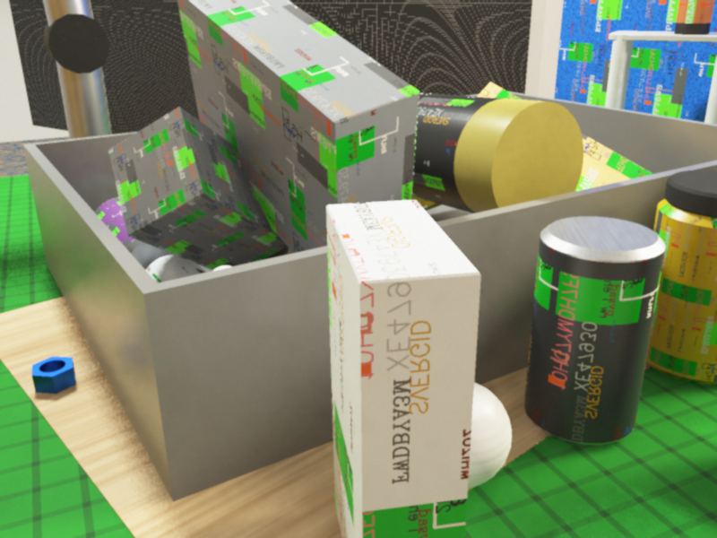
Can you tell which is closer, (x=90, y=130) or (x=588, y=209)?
(x=588, y=209)

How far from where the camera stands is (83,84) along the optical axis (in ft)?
2.557

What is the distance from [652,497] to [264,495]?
0.205m

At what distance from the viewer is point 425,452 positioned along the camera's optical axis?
0.244 m

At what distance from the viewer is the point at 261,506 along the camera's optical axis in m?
0.355

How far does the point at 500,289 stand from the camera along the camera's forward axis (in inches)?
17.37

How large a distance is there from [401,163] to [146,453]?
0.767ft

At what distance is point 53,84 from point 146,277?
4926mm

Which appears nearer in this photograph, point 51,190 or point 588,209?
point 588,209

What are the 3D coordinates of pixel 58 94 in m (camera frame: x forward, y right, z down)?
(4.660, -2.052, -1.193)

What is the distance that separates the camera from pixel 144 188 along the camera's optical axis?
0.483 m

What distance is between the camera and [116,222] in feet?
1.907

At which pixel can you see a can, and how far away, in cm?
(591,327), 36.6 cm

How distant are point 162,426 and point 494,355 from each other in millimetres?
224

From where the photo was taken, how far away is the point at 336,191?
0.417 meters

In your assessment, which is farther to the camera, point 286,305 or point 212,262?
point 212,262

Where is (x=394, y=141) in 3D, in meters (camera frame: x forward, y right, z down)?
(0.420, 0.022, -0.079)

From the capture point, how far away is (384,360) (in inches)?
8.94

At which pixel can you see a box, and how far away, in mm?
[400,371], 230 mm
